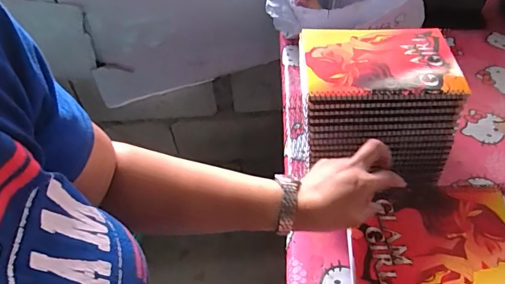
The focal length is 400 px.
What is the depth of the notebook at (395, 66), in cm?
52.9
